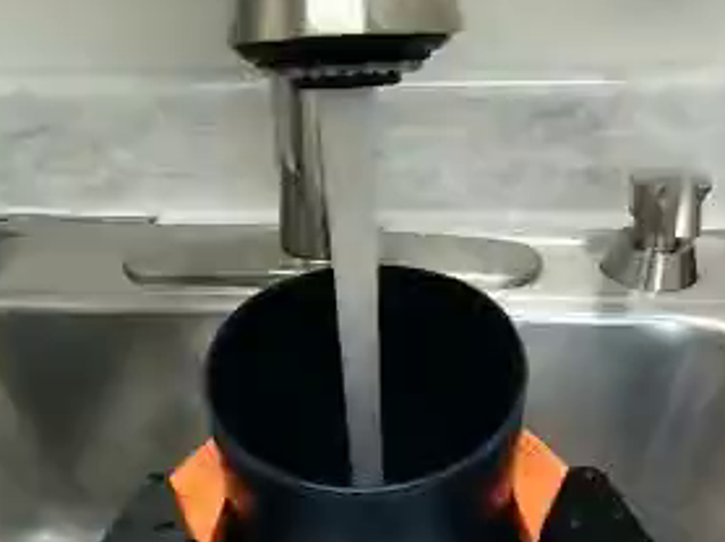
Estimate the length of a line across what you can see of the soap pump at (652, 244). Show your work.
True size ≈ 6.5 cm
Edge pixels: (646, 289), (663, 170)
Apparent size = √((663 − 646)² + (289 − 170)²) = 120 px
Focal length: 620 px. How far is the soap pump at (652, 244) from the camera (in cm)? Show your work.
Distance = focal length × true size / apparent size = 620 × 6.5 / 120 = 33.6 cm
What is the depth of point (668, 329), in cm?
33.0
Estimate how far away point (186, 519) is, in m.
0.132
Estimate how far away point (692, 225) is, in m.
0.334
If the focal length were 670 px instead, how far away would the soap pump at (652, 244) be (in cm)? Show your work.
Distance = focal length × true size / apparent size = 670 × 6.5 / 120 = 36.3 cm
